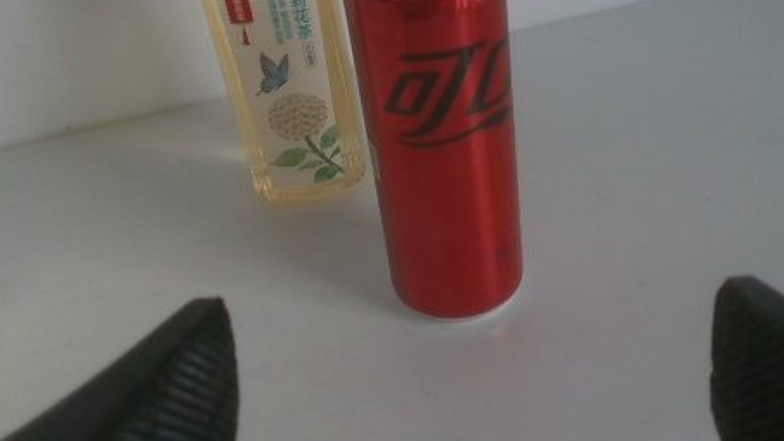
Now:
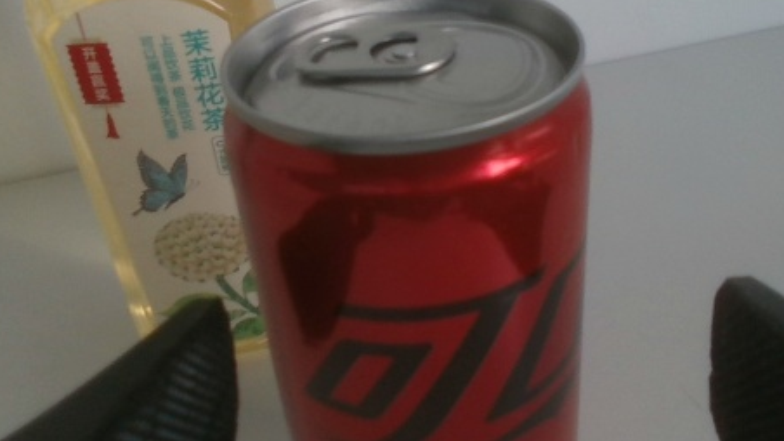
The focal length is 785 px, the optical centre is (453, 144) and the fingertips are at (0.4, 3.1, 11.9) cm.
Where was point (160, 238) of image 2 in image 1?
[272, 110]
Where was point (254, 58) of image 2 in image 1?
out of view
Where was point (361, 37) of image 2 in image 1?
out of view
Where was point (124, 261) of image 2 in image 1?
[247, 130]
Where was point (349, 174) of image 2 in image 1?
out of view
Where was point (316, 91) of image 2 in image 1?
out of view
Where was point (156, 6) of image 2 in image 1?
out of view
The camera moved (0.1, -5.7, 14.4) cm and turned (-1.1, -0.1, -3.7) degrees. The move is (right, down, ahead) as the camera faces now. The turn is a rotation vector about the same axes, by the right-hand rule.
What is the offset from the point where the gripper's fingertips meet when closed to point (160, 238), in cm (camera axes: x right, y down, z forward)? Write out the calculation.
In image 1: (272, 110)
Lens distortion: small
With the camera's turn undone = (272, 110) rotated by (1.1, 0.1, 3.7) degrees = (276, 83)
Parallax in y = 83 - 238 = -155 px
Pixels from centre = 83 - 144 = -61 px
Depth = (focal length * move down - pixels from centre * move ahead) / parallax = (785 * (-5.7) - (-61) * 14.4) / (-155) = (-4474.5 - (-878.4)) / (-155) = -3596.1 / (-155) = 23.2 cm
Right of the camera = (x - centre x) * depth / focal length = (160 - 453) * 23.2 / 785 = -8.7 cm
Down from the camera = (y - centre y) * depth / focal length = (238 - 144) * 23.2 / 785 = 2.8 cm
From the fingertips = (right, down, depth) - fingertips = (-8.7, 2.8, 23.2) - (0.4, 3.1, 11.9) = (-9.1, -0.3, 11.3) cm
Would closing now pinch that exact spot? no
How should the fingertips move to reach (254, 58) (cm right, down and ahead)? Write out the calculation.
In image 1: out of view, so can't triangulate
Depth ~ 16.3 cm
Right of the camera = (x - centre x) * depth / focal length = (254 - 453) * 16.3 / 785 = -4.1 cm
Down from the camera = (y - centre y) * depth / focal length = (58 - 144) * 16.3 / 785 = -1.8 cm
From the fingertips = (right, down, depth) - fingertips = (-4.1, -1.8, 16.3) - (0.4, 3.1, 11.9) = (-4.5, -4.9, 4.4) cm
Would closing now pinch that exact spot? no
